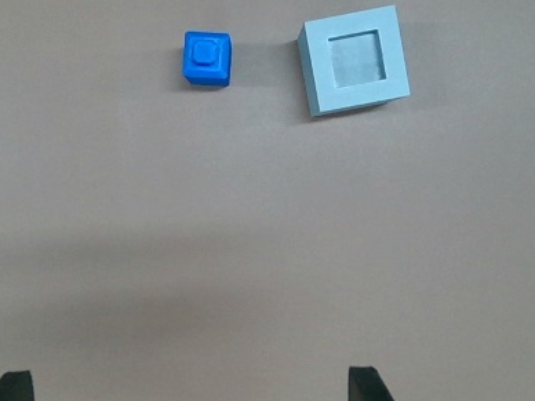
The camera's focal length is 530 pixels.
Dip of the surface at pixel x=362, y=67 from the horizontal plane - 2°
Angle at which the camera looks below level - 86°
